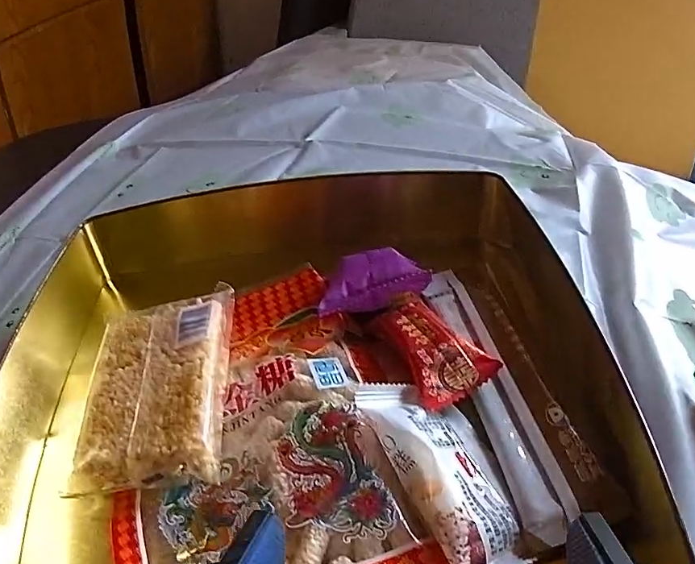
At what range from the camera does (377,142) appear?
45.6cm

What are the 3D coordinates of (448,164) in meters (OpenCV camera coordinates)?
(0.084, -0.103, 0.415)

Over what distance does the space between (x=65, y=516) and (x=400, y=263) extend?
0.21 meters

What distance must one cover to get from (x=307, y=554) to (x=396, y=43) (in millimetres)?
870

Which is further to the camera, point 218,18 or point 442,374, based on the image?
point 218,18

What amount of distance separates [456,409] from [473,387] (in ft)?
0.04

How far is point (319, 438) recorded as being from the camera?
7.50 inches

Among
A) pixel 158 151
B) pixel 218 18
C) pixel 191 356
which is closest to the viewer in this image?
pixel 191 356

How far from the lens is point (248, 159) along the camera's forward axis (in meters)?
0.45

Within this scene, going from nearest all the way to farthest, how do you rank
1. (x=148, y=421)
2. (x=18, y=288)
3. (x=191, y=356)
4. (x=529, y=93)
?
(x=148, y=421), (x=191, y=356), (x=18, y=288), (x=529, y=93)

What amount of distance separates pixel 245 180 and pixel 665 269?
340 mm

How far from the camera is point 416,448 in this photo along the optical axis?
0.573ft

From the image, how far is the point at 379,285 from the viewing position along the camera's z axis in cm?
24.5

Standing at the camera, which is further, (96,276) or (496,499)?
(96,276)

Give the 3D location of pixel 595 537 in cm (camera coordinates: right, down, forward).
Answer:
(5.3, 5.4, 8.6)

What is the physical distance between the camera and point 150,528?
17.8 cm

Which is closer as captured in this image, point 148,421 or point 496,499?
point 496,499

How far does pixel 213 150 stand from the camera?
18.67 inches

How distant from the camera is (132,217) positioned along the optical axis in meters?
0.30

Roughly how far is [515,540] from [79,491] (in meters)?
0.19

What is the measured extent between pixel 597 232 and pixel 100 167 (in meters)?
0.49

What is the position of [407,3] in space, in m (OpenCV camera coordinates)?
(0.097, -0.581, 0.901)

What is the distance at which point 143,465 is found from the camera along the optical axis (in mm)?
186
